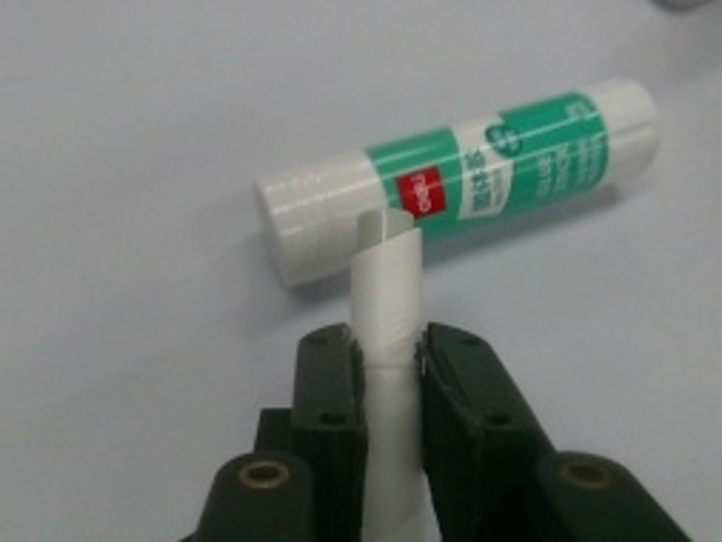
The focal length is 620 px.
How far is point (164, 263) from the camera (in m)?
0.155
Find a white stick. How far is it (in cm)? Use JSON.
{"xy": [386, 372], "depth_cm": 9.9}
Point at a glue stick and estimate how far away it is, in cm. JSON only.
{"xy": [463, 178], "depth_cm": 13.9}
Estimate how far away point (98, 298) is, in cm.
15.0
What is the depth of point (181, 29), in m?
0.184
